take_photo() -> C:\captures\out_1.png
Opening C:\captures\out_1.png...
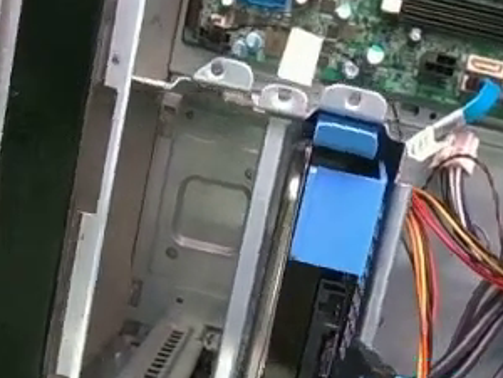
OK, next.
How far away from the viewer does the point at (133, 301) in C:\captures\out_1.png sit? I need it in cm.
34.9 centimetres
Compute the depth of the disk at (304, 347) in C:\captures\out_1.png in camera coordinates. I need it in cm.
19.0 centimetres
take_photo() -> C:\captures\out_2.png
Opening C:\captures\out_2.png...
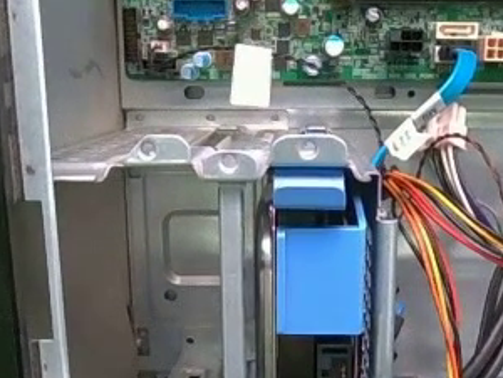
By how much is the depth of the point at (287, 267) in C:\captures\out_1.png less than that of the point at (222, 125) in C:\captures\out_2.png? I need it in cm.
11.7 centimetres
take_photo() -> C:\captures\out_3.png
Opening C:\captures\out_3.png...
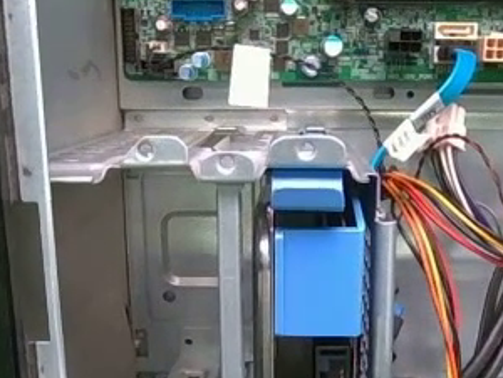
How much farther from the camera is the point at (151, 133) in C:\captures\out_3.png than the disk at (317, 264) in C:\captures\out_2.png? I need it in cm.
13.6 centimetres
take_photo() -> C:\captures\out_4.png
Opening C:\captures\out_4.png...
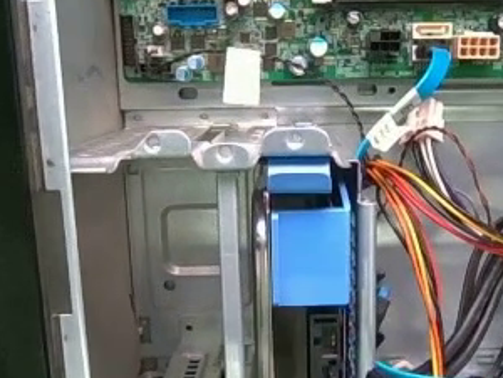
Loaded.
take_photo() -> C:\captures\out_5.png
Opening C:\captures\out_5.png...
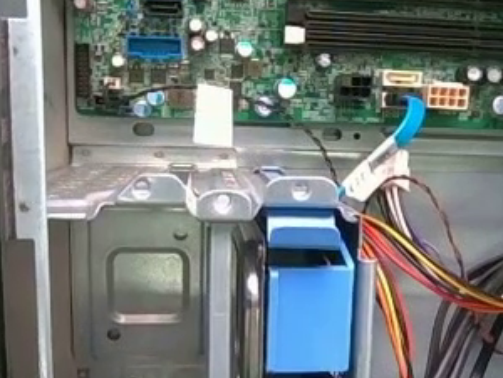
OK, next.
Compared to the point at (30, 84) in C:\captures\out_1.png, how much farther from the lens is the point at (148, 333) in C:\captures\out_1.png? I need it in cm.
15.5 centimetres
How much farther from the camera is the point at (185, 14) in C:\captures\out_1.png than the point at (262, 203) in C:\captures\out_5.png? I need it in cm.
15.9 centimetres
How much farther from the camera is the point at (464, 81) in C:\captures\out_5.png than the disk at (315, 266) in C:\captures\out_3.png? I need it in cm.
14.2 centimetres
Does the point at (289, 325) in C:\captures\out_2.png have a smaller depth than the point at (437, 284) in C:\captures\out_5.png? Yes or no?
yes
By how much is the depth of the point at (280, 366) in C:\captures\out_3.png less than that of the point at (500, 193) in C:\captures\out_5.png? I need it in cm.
15.7 centimetres
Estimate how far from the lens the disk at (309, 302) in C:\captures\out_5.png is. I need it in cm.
16.1 centimetres
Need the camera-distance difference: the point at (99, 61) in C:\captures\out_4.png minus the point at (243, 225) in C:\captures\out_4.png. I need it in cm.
10.1 centimetres
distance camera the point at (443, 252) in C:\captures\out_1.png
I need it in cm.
32.7 centimetres
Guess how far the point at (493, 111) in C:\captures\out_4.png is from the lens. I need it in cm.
32.3 centimetres
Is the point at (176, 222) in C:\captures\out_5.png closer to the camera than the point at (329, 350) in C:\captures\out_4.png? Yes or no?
no
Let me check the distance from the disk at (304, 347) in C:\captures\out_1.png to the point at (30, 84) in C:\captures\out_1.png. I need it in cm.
10.1 centimetres
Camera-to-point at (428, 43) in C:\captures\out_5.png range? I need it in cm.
29.6 centimetres
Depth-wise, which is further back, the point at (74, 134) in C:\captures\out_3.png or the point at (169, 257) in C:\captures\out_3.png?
the point at (169, 257) in C:\captures\out_3.png
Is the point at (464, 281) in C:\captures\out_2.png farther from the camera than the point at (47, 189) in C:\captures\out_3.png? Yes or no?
yes
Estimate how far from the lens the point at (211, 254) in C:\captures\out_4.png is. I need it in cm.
34.5 centimetres
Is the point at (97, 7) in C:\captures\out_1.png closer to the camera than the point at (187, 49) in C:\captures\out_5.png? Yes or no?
yes
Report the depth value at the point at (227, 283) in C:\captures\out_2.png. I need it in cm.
16.6 centimetres
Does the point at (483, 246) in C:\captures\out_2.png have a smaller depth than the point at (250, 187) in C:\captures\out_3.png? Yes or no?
no
